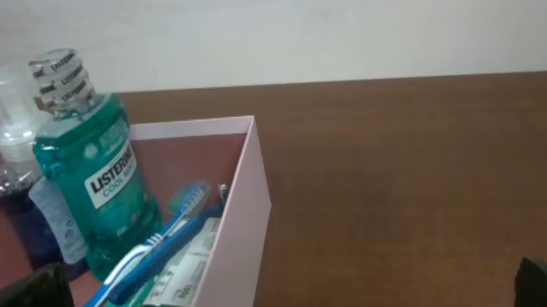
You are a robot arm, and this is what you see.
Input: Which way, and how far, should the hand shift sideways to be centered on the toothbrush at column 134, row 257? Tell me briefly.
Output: 4.4 in left, approximately.
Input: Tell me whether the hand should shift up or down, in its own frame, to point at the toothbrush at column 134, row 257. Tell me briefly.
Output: Shift down.
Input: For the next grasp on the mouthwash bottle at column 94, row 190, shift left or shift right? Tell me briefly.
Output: The answer is left.
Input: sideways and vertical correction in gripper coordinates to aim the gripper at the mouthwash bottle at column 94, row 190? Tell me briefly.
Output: Shift 5.2 in left and 3.8 in down.
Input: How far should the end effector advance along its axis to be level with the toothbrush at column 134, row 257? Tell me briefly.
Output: Roughly 7.3 in.
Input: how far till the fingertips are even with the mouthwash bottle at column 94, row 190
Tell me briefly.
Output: Something like 7.4 in.
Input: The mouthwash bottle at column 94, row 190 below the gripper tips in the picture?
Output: No.
